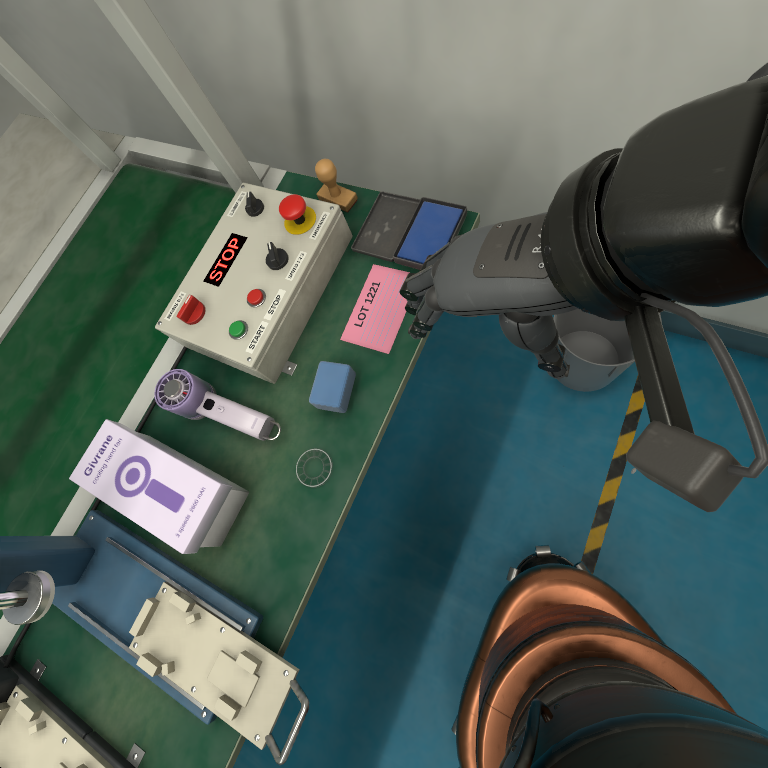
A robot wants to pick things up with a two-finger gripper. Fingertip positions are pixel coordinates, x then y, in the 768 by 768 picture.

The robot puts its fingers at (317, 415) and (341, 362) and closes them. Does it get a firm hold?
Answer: Yes

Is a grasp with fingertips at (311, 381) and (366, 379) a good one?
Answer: Yes

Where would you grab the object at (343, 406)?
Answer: [[309, 380], [366, 389]]

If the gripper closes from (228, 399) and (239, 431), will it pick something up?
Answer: No

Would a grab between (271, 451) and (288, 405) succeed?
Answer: No

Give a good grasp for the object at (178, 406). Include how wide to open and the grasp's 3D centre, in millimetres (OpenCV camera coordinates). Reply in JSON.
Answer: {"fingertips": [[220, 431], [241, 396]], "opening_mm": 56, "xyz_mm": [-215, 42, 609]}

